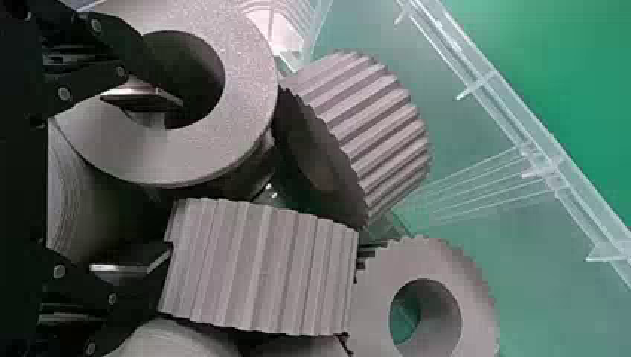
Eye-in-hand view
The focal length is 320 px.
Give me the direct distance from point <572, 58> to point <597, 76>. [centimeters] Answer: 3.3 centimeters.
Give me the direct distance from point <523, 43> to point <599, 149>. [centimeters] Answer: 13.9 centimeters.
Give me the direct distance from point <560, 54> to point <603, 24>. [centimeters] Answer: 6.6 centimeters.
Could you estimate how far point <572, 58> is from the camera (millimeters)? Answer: 355 millimeters.
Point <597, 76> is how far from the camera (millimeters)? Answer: 351 millimeters.
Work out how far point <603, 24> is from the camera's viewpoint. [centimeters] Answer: 36.3 centimeters.
